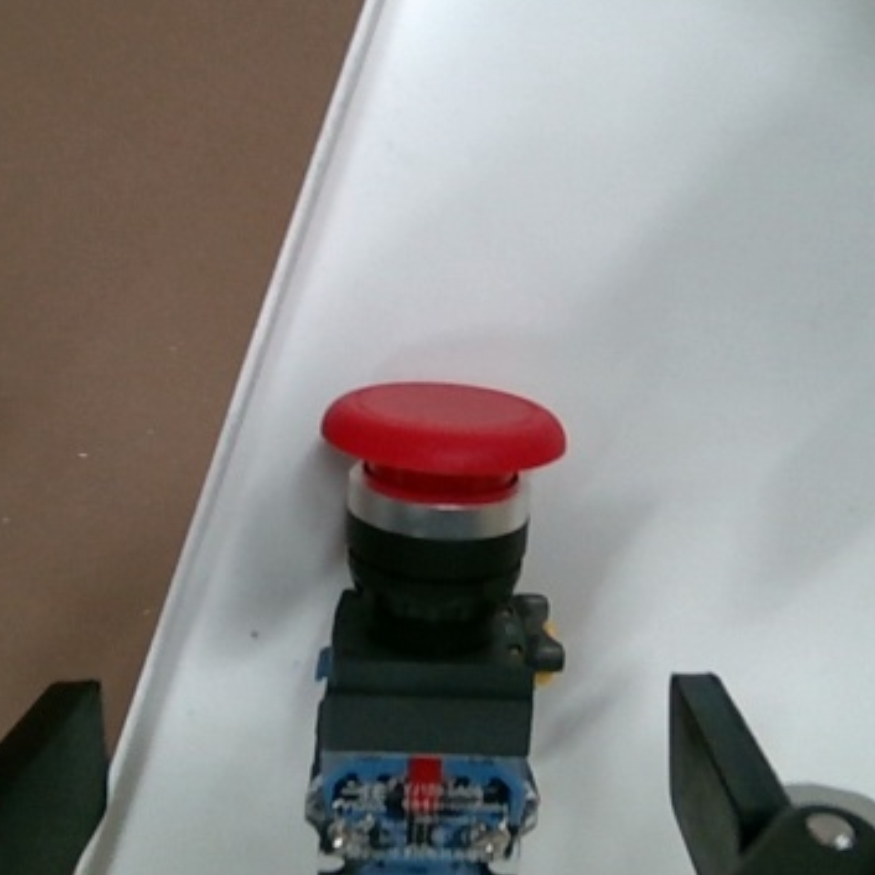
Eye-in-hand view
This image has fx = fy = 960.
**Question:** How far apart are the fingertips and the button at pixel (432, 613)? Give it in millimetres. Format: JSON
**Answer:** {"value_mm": 22}

